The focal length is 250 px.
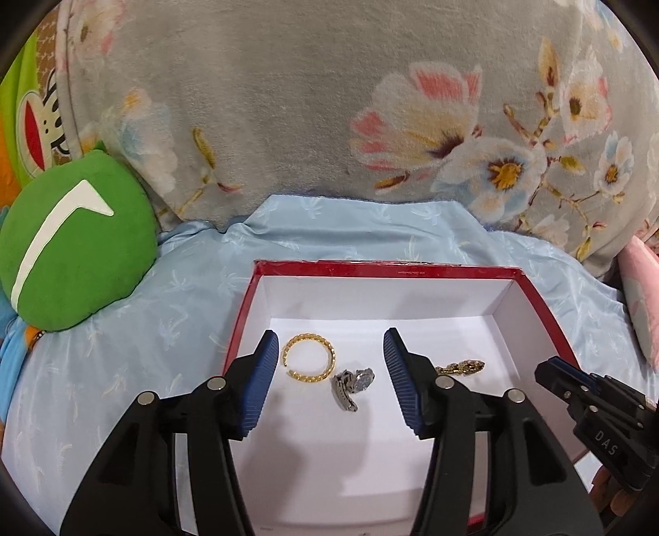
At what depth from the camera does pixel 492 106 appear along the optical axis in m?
0.24

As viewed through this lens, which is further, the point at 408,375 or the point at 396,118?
the point at 396,118

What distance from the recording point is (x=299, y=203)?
15.04 inches

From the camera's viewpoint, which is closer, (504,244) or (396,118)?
(396,118)

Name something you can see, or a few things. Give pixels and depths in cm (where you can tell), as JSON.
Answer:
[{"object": "bangle", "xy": [308, 356]}, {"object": "round cushion", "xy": [78, 239]}, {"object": "box", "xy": [412, 272], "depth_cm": 26.0}, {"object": "sheet", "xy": [165, 313], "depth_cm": 27.9}, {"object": "watch", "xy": [353, 384], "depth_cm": 22.8}]

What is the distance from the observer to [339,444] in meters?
0.19

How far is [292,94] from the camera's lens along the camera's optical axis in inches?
10.47

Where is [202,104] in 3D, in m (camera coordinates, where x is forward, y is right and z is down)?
(0.260, -0.173, -0.222)

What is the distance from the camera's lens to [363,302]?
286mm

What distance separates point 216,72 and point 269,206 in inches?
8.72

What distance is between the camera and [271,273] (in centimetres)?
25.7

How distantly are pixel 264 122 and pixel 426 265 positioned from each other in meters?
0.28

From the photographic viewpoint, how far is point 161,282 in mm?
317

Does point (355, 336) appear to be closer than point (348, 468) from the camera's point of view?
No

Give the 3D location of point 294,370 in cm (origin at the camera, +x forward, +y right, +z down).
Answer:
(25.1, -3.7, 10.9)

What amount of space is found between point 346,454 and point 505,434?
0.18 m

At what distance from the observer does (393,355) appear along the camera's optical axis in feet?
0.33

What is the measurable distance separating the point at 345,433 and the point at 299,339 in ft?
0.39
